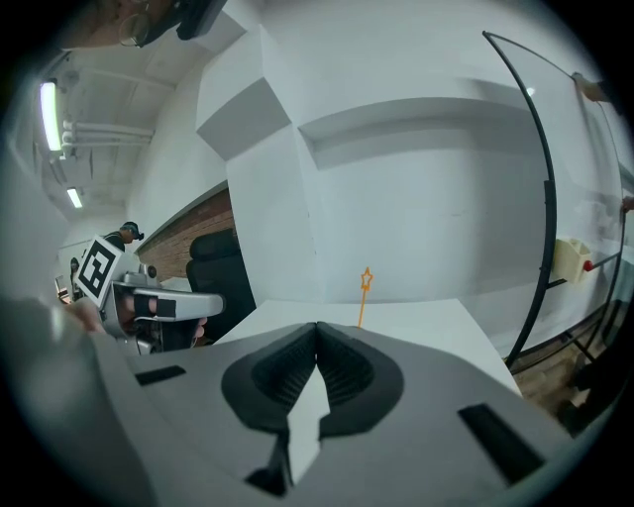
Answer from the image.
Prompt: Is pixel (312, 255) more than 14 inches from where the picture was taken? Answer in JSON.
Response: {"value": true}

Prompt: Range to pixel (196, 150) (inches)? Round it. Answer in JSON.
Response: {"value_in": 29}

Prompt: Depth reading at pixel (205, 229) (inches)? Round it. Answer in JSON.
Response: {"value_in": 43}

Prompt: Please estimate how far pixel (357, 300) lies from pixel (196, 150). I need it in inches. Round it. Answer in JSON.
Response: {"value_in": 55}

